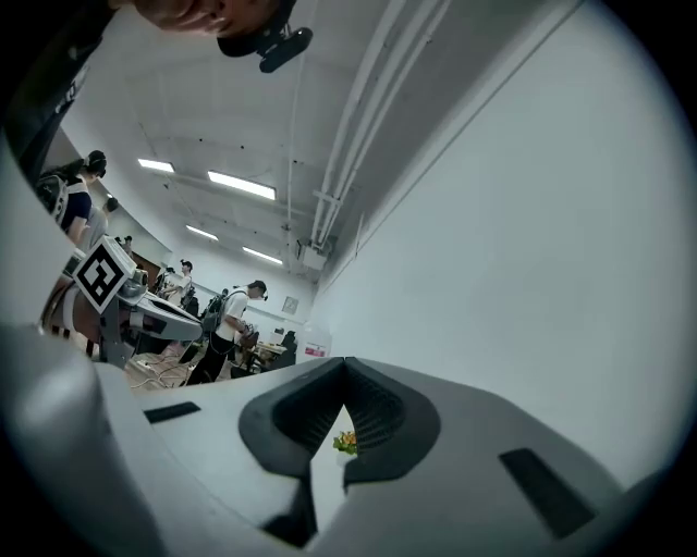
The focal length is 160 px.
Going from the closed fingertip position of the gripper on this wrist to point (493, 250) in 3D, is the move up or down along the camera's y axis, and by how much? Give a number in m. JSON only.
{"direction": "up", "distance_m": 0.120}

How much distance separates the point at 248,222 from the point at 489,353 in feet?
15.824

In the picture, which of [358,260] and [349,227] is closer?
[358,260]

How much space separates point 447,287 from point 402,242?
42.7cm

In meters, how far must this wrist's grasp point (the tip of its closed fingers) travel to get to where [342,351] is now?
1.097

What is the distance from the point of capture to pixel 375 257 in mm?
1144

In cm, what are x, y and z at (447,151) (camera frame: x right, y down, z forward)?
(46.9, -60.4, 60.0)

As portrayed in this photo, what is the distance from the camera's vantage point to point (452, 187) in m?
0.523

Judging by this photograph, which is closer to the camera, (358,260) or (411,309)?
(411,309)

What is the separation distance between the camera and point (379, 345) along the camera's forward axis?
2.236 feet

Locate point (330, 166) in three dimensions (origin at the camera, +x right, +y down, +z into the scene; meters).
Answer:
(-0.172, -1.104, 1.443)

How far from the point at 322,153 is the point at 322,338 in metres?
2.401

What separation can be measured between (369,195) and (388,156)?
1.922 ft

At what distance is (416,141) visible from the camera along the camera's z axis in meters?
1.035

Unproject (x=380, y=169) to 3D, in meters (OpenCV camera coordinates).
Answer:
(0.449, -1.519, 2.020)

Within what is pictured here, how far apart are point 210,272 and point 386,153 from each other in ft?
18.794

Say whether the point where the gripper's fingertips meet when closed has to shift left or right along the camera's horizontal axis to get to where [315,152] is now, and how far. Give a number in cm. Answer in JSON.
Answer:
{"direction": "left", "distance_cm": 46.1}

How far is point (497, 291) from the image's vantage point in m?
0.285

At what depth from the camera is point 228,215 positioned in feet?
12.005

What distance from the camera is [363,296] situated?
110.1 centimetres

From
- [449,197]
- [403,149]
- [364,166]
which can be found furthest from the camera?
[364,166]

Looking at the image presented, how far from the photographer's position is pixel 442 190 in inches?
22.94

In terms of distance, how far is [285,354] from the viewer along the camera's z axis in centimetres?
226.9

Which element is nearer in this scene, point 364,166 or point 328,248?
point 364,166

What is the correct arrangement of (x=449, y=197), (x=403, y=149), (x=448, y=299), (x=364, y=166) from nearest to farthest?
(x=448, y=299) < (x=449, y=197) < (x=403, y=149) < (x=364, y=166)

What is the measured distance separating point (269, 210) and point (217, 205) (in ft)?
5.476

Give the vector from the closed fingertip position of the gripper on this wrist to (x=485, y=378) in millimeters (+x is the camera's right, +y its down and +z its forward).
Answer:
(277, 143, 135)
